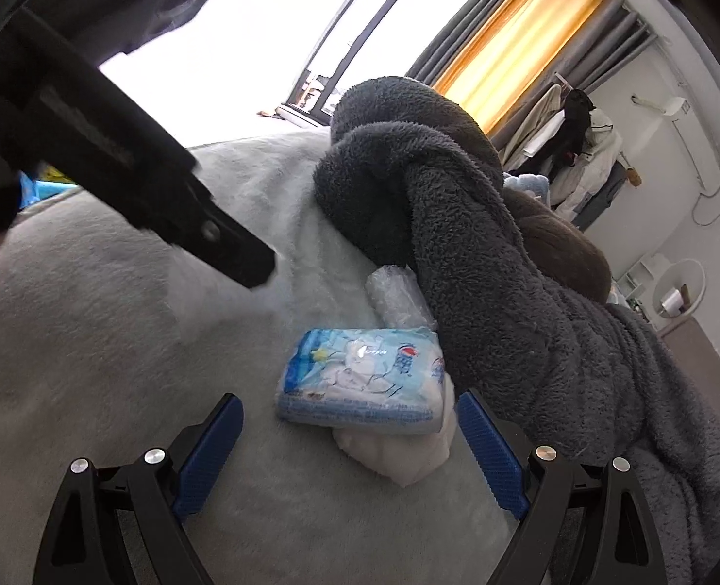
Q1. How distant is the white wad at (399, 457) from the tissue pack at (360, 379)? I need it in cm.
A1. About 3.9 cm

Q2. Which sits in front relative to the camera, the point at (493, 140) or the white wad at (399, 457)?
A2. The white wad at (399, 457)

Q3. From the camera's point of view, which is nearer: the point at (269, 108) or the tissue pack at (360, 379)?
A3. The tissue pack at (360, 379)

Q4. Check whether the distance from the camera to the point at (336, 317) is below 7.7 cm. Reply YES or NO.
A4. NO

